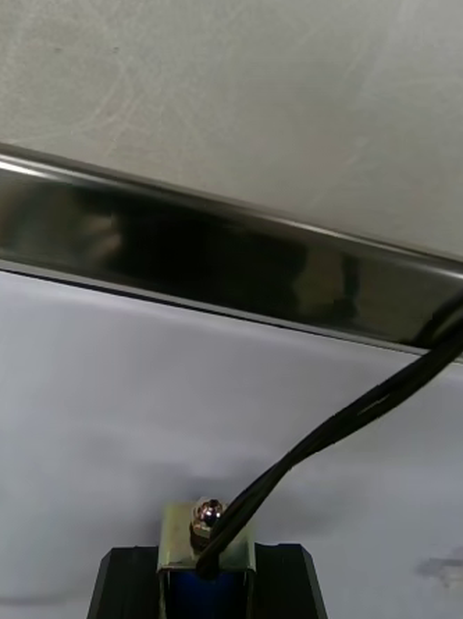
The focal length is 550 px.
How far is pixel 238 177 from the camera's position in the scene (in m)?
0.088

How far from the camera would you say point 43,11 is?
0.076 meters

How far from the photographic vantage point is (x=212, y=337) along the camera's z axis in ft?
0.312

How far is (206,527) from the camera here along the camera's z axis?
0.311 ft

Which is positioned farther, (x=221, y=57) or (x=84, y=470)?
(x=84, y=470)

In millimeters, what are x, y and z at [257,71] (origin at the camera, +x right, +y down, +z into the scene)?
(4, -36, 83)

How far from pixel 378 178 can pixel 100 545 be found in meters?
0.088

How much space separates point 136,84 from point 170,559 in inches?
3.04

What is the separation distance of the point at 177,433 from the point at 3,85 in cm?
6.5

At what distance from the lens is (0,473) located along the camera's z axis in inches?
3.93

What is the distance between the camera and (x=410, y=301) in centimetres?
9.5

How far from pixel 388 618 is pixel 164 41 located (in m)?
0.129

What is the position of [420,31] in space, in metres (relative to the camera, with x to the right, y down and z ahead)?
(0.029, -0.043, 0.084)

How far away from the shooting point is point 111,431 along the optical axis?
0.099 m

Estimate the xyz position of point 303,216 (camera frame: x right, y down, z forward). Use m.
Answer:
(0.012, -0.015, 0.092)

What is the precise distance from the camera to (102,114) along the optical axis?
0.270 ft

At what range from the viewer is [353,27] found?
0.083 m
